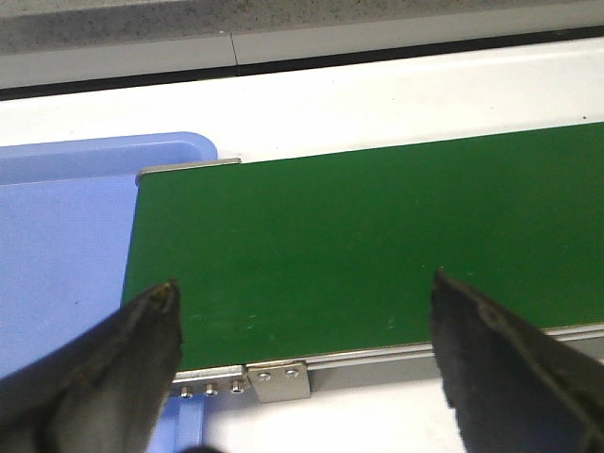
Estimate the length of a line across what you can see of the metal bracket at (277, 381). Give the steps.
True size ≈ 3.3 cm
Opposite edges: (251, 384), (308, 378)
Size in pixels = √((308 − 251)² + (384 − 378)²) = 57 px
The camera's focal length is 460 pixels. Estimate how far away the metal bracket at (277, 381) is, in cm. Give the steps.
Depth = focal length × true size ÷ size in pixels = 460 × 3.3 ÷ 57 = 26.6 cm
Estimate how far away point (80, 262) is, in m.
0.374
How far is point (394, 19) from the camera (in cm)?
46.9
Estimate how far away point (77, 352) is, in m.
0.078
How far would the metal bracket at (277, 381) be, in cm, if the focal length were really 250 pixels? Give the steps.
Depth = focal length × true size ÷ size in pixels = 250 × 3.3 ÷ 57 = 14.5 cm
